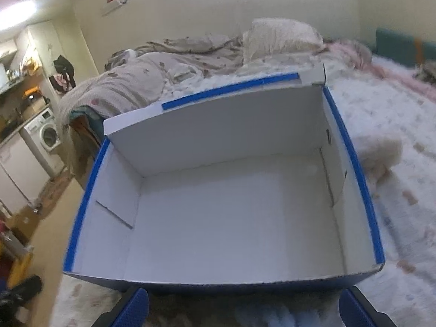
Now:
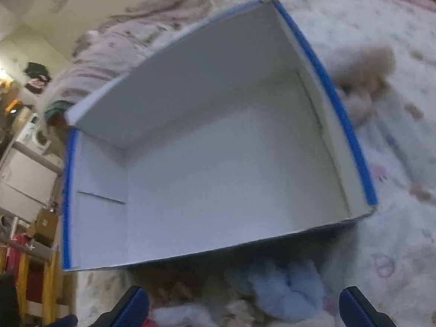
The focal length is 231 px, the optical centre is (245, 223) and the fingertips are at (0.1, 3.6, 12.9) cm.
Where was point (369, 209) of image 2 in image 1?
[376, 268]
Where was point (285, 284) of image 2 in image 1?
[293, 326]
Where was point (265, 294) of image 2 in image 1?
out of view
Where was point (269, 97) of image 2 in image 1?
[290, 166]
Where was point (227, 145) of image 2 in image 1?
[246, 201]
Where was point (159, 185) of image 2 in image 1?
[172, 219]
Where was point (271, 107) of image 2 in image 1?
[292, 176]
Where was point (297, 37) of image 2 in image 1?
[336, 119]
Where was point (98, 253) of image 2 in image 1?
[99, 266]
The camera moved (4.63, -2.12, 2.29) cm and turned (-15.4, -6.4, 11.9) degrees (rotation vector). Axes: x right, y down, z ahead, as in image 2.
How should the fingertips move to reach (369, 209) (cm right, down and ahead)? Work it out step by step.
Same point in image 1: (376, 268)
Lens distortion: too large to triangulate
Depth by eye ≈ 11.3 cm
Right of the camera ≈ 6.8 cm
Down from the camera ≈ -0.8 cm
Offset = (right, down, depth) − fingertips = (6.8, -0.8, 11.3) − (0.1, 3.6, 12.9) = (6.7, -4.4, -1.6) cm
Would closing now pinch that exact spot? no
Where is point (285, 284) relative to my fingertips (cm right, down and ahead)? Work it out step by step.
Same point in image 1: (293, 326)
Lens distortion: too large to triangulate
Depth by eye ≈ 17.2 cm
Right of the camera ≈ 3.1 cm
Down from the camera ≈ 4.7 cm
Offset = (right, down, depth) − fingertips = (3.1, 4.7, 17.2) − (0.1, 3.6, 12.9) = (3.0, 1.1, 4.3) cm
Would closing now pinch that exact spot? no
